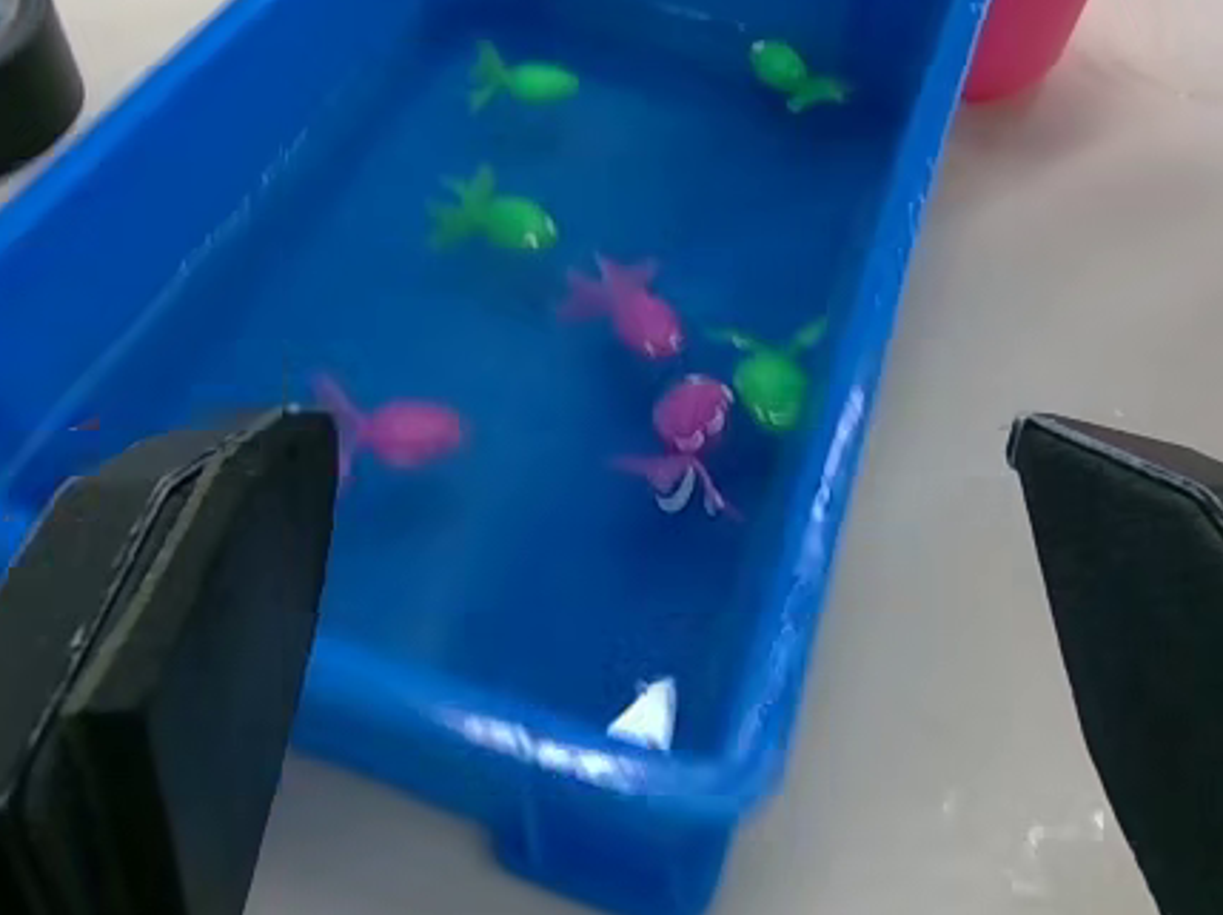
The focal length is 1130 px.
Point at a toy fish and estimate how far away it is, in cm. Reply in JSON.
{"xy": [506, 220], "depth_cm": 33.3}
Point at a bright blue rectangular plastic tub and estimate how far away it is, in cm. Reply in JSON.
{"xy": [220, 243], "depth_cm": 31.1}
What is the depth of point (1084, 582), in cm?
8.7
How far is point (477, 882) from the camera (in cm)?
22.5
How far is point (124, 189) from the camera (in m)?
0.27
